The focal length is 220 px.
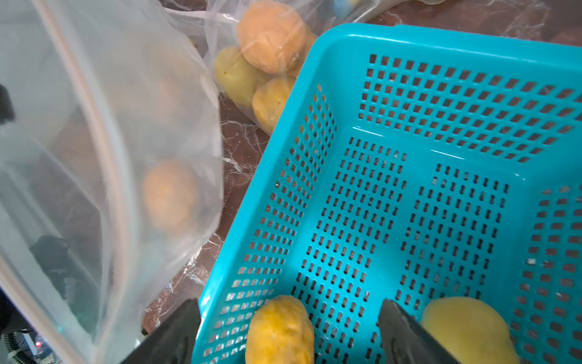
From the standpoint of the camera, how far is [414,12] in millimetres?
309

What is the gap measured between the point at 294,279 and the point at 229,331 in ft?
0.279

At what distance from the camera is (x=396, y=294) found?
0.224m

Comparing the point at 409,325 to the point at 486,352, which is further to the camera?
the point at 486,352

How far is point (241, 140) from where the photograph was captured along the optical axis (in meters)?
0.317

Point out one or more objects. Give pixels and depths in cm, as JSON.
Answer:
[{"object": "yellow potato", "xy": [279, 338], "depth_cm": 18.3}]

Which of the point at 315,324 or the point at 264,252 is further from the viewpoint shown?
the point at 315,324

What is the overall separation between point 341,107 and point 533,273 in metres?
0.222

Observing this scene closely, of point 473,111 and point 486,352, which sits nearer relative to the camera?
point 486,352

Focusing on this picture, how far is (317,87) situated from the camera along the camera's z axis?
0.204 meters

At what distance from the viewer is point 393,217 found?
0.795ft

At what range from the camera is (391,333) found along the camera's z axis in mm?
83

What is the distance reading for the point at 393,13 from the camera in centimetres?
31.5

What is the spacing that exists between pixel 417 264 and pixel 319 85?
196 mm

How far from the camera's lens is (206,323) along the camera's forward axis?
0.160 meters

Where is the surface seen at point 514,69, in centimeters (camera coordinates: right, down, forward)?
(16.3, -7.6, 16.2)

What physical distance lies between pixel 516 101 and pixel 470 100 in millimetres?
32

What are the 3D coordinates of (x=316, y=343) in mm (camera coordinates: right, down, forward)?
(26, 158, 227)
